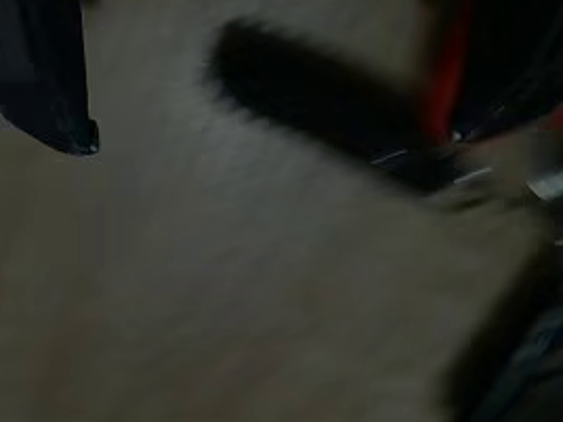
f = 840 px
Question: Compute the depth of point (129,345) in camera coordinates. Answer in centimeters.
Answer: Roughly 17.3 cm.

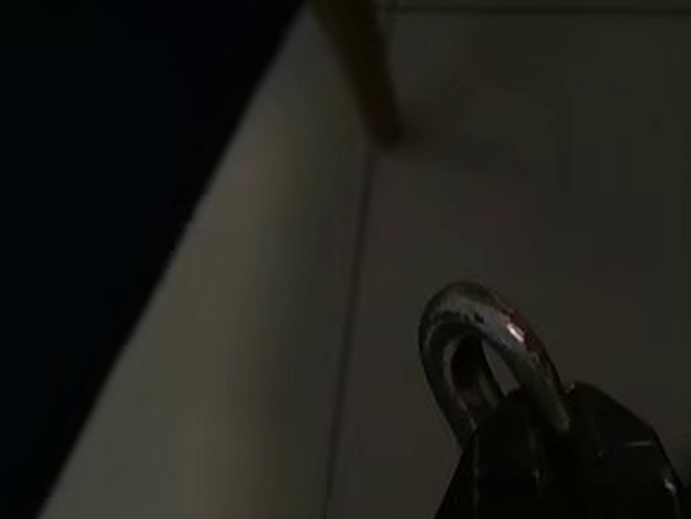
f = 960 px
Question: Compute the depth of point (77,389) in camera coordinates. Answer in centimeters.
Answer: Roughly 78.4 cm.

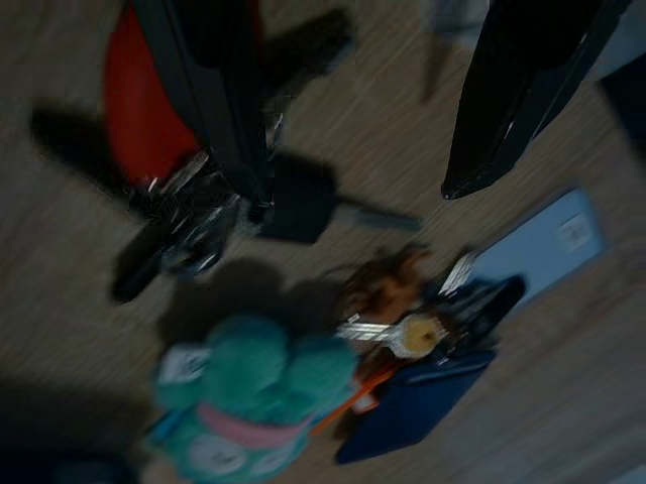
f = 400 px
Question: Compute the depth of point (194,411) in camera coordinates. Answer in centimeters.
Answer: Roughly 16.1 cm.

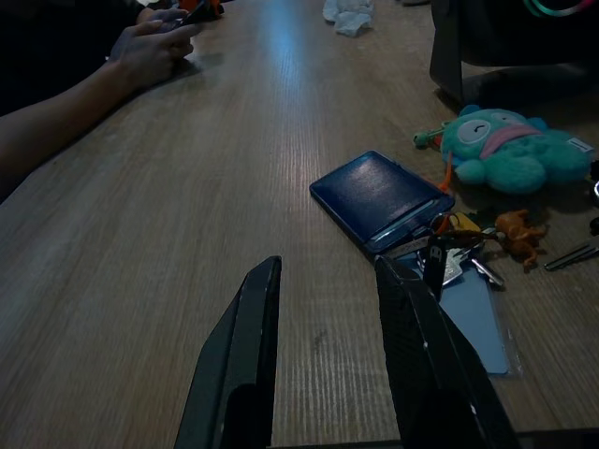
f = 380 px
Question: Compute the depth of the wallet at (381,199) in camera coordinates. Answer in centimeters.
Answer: Roughly 27.2 cm.

